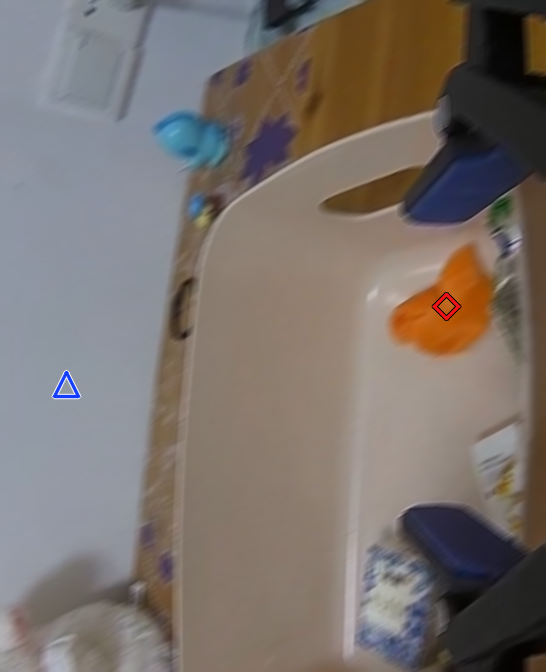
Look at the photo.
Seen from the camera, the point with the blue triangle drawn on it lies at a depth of sixty-one centimetres.
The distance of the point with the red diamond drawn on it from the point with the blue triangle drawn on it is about forty-three centimetres.
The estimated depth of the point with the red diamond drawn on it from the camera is thirty-one centimetres.
